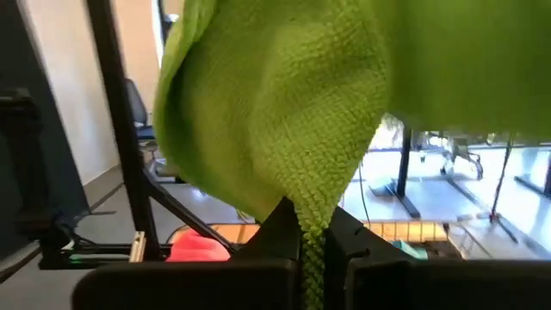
What's the depth to the spot at pixel <490, 233>? Use m. Leave out the unit.
Answer:
2.17
Quick check: how far is the spot at pixel <362, 243> from the spot at pixel <86, 52>? Use m. Leave out the unit.
Answer:
3.53
Distance of the spot at pixel <397, 212> from the lens? Use m. Leave out the unit.
Answer:
2.51
From the camera's point of view, is the spot at pixel <299, 257> more than 0.089 meters away?
Answer:
No.
Could you work out the distance between the spot at pixel <434, 166> and the spot at pixel <492, 185>? Use m. Leave out the unit.
Answer:
0.63
